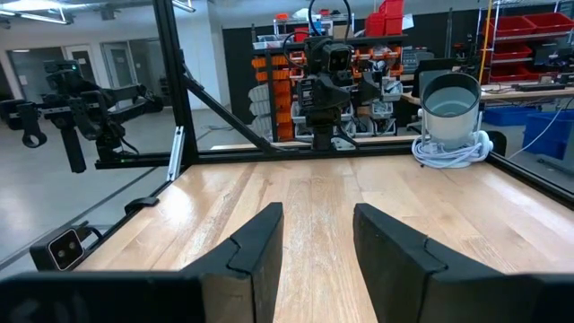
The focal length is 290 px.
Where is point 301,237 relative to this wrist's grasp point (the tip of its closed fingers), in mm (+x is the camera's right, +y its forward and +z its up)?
(8, 298, -85)

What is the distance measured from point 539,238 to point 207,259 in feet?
1.49

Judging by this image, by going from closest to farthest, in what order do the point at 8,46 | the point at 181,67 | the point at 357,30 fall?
the point at 181,67 < the point at 357,30 < the point at 8,46

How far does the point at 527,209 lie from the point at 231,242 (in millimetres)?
508

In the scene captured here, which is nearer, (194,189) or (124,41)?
(194,189)

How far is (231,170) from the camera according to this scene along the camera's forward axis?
66.1 cm

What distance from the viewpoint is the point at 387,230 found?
80 mm

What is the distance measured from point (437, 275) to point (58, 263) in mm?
500

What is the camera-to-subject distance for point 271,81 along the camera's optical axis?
8.568 feet

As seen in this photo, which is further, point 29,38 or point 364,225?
point 29,38

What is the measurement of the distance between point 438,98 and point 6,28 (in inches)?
233.49

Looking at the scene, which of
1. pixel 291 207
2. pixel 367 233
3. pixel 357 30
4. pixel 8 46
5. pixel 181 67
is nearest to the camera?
pixel 367 233

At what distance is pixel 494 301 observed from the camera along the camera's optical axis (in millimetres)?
42

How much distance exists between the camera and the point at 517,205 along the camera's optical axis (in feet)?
1.43

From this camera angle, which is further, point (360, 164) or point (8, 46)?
point (8, 46)

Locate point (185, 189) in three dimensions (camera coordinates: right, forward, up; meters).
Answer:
(-0.208, 0.583, -0.053)

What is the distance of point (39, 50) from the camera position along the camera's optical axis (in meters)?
4.34

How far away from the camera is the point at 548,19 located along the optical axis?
301.8 centimetres

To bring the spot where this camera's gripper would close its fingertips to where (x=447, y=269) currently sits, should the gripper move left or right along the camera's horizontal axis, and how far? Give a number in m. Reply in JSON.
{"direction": "right", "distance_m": 0.022}

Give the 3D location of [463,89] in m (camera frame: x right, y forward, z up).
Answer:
(0.374, 0.617, 0.159)

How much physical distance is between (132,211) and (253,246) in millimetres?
533

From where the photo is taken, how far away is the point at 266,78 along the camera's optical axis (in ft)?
8.67

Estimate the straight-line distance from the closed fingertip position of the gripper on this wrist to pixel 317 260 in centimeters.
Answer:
27.2

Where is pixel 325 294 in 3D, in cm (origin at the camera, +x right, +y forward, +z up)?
(3.9, 30.9, -14.0)

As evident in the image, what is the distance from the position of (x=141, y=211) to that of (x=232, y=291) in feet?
1.76

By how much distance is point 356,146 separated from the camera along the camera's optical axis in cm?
71.6

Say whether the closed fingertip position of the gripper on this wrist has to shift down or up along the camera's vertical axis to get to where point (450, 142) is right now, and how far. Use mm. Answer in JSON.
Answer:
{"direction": "up", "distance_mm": 65}
